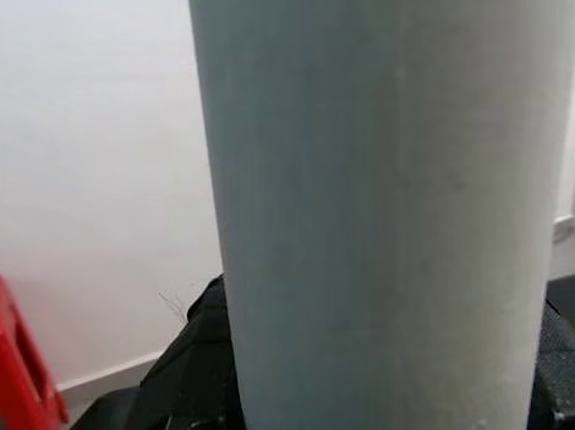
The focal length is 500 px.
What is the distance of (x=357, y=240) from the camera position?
5.3cm

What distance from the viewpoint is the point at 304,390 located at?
0.180ft

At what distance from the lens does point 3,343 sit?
0.880m

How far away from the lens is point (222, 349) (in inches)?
2.72

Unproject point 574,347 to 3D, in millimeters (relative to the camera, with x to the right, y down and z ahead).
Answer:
(39, 18, 65)

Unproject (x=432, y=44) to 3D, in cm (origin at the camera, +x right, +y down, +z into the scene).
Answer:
(1.4, -1.6, 4.6)

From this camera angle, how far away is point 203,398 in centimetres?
6.2

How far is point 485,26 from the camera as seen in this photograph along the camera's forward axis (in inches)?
1.82

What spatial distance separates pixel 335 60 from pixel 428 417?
0.128 ft

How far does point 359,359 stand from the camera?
53mm

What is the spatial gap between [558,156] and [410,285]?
2.3cm

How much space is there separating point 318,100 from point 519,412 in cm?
4.3

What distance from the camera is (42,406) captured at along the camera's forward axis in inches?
39.74

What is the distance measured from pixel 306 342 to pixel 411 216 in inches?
0.70

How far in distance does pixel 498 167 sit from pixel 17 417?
107.9cm

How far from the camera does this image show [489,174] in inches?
2.01

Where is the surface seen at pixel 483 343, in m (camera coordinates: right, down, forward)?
(0.022, 0.014, 0.053)

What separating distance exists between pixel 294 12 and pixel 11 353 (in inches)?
39.75
